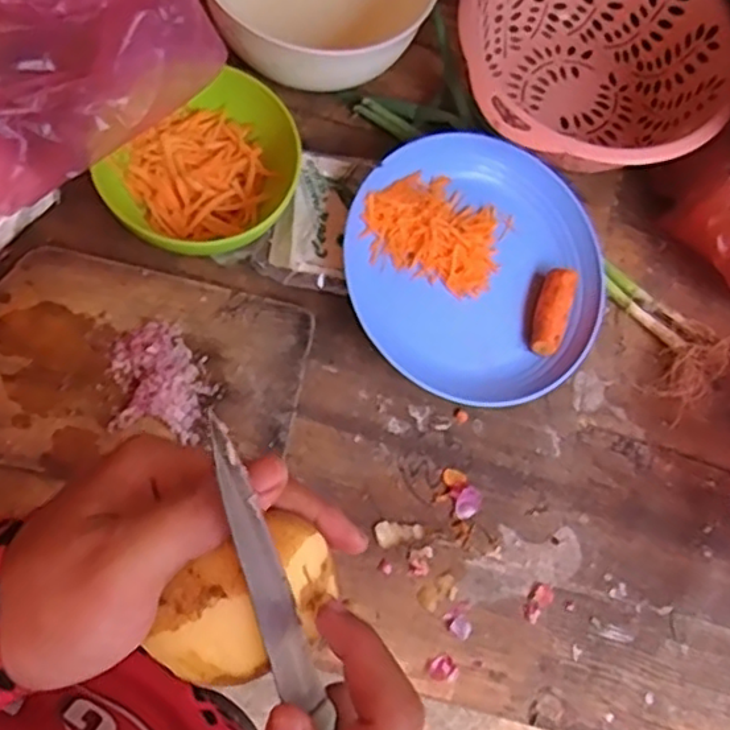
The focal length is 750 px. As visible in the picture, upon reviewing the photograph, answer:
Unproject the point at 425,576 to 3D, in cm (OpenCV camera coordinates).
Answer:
(4.6, 15.9, 56.9)

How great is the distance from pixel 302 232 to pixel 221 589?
1.287 feet

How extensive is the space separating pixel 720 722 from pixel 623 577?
0.123 meters

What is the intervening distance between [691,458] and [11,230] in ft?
1.875

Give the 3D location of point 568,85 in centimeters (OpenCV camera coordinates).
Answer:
(19.2, -26.4, 70.4)

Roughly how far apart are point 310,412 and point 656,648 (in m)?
0.324

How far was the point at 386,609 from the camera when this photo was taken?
1.839 feet

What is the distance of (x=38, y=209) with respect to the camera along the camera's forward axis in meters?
0.586

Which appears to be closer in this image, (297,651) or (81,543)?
(81,543)

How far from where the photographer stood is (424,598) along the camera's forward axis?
56.5 cm

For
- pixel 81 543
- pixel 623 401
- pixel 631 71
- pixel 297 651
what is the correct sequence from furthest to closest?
pixel 631 71, pixel 623 401, pixel 297 651, pixel 81 543

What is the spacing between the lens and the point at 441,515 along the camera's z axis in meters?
0.585

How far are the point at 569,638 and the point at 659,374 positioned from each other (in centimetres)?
23.2

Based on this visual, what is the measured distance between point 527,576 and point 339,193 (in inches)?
13.31

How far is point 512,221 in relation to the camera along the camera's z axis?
25.29 inches

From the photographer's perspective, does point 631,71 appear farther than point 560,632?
Yes

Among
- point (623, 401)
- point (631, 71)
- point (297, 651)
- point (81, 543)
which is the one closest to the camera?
point (81, 543)

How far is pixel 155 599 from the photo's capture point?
247 millimetres

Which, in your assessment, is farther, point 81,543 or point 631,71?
point 631,71

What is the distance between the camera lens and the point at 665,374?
0.638 m

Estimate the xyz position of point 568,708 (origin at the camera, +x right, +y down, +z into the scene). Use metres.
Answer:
(0.150, 0.254, 0.558)

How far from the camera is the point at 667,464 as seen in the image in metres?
0.623

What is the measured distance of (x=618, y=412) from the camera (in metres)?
0.628
